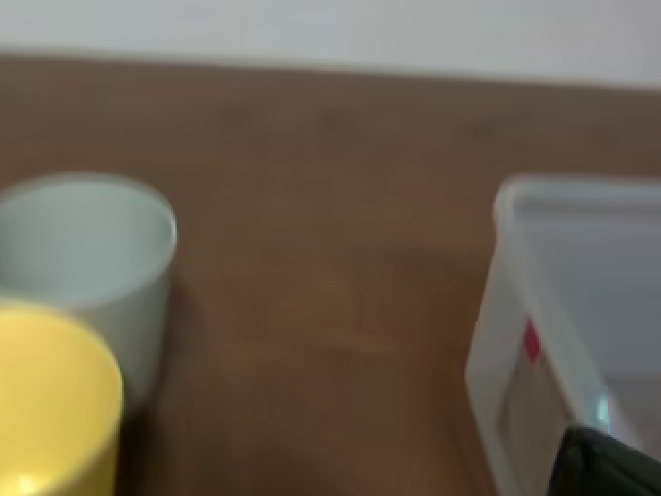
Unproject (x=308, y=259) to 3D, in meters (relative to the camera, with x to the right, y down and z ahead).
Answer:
(-0.014, 0.006, 0.376)

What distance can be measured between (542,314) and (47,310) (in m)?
0.155

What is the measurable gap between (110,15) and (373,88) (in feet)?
0.760

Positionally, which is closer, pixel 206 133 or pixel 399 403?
pixel 399 403

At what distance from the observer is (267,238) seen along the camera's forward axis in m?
0.386

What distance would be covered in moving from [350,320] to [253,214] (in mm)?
101

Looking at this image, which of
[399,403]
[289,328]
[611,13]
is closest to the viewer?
[399,403]

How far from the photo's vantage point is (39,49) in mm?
548

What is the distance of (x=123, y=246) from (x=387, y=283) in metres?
0.154

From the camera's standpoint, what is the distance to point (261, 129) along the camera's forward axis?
489 mm

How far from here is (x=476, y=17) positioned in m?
0.568

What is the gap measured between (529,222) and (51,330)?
186 millimetres

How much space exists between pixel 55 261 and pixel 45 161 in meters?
0.177

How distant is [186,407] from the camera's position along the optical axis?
283mm

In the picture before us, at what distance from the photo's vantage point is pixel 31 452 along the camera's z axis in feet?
0.744

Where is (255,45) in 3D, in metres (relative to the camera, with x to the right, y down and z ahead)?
(-0.066, -0.174, 0.563)

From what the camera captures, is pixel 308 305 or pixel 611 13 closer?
pixel 308 305

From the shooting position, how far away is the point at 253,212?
40.5 cm

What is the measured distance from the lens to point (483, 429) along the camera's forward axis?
28.1 cm

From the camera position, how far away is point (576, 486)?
0.096 metres

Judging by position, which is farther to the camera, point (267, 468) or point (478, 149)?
point (478, 149)

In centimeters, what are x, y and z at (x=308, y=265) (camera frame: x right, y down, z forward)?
(-1.4, 1.0, 37.3)

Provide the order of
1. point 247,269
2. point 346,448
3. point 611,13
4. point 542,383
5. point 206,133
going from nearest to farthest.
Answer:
point 542,383
point 346,448
point 247,269
point 206,133
point 611,13
